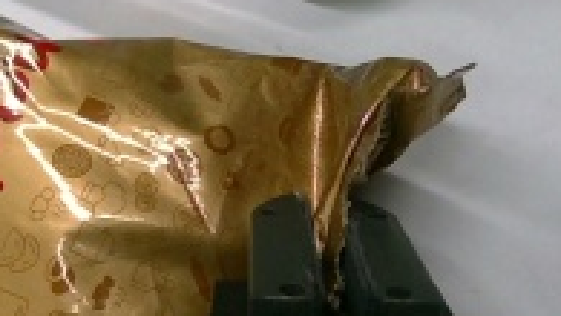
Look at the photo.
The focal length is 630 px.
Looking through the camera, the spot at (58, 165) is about 10.0 cm away.
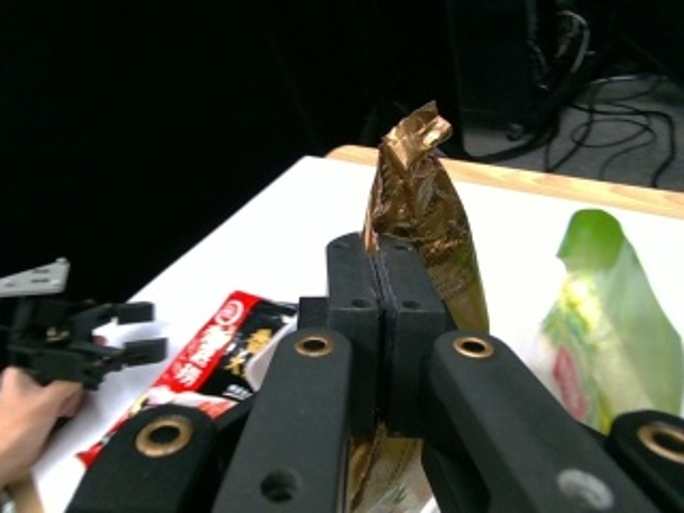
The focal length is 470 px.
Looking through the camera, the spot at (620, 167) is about 141.6 cm away.
